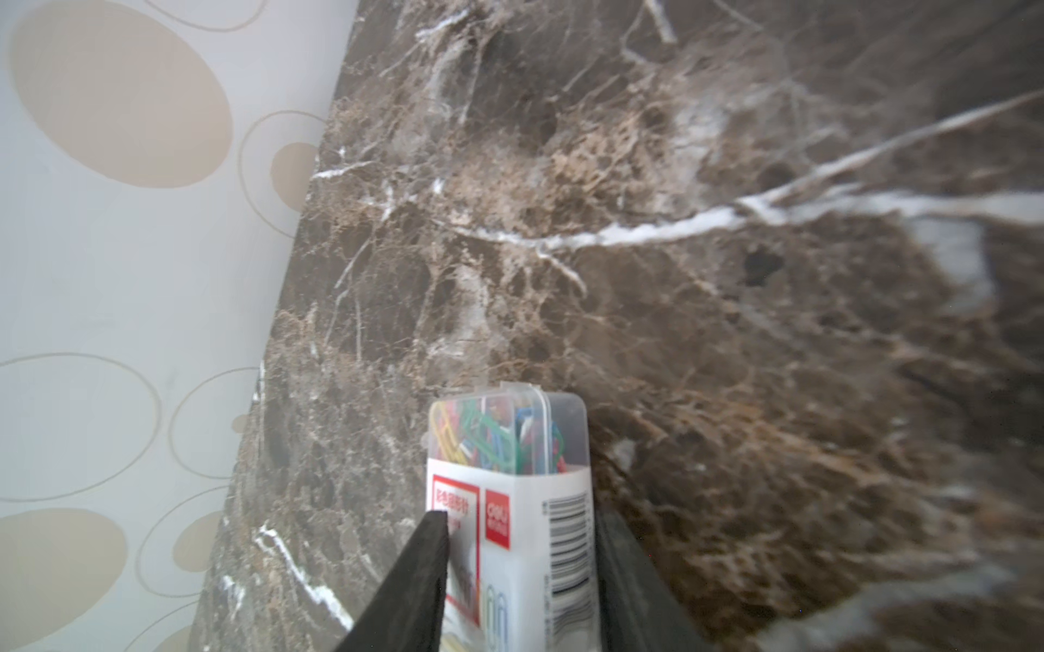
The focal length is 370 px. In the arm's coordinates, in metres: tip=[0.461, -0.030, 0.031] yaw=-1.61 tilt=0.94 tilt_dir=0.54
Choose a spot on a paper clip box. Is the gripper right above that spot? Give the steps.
Paper clip box: at (509, 452)
Where the gripper would land: (517, 531)
Offset right in the picture ≈ 0.008 m (as if seen from straight overhead; perspective puts the point's pixel left of the landing spot)
Offset up in the picture ≈ 0.019 m
Picture right, in the arm's axes = (cos(yaw), sin(yaw)) = (cos(-1.61), sin(-1.61)) = (-0.039, -0.999)
Picture up, in the arm's axes = (-sin(yaw), cos(yaw)) = (0.999, -0.039)
Move = offset right × picture right + offset up × picture up = 0.008 × (-0.039, -0.999) + 0.019 × (0.999, -0.039) = (0.019, -0.009) m
New position = tip + move = (0.461, -0.030) + (0.019, -0.009) = (0.480, -0.039) m
Length of the move = √(0.019² + (-0.009)²) = 0.021 m
Lined up (within 0.02 m)? 0.021 ≥ 0.02, so no
